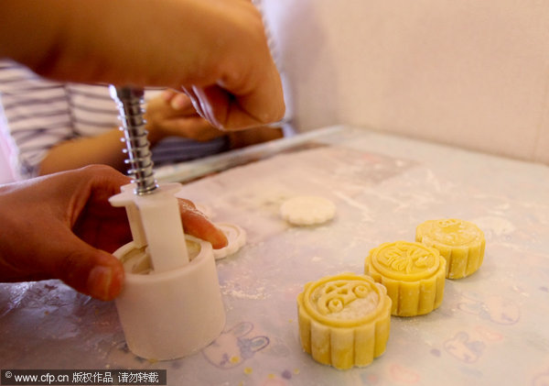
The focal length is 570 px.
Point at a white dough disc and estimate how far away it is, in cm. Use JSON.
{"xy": [307, 210], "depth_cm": 48.7}
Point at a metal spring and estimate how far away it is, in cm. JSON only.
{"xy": [135, 137], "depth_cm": 30.9}
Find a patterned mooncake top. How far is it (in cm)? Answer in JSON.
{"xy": [344, 300], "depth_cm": 32.6}
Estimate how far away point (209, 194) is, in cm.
56.0
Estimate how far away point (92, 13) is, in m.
0.255
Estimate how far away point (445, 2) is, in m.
0.618
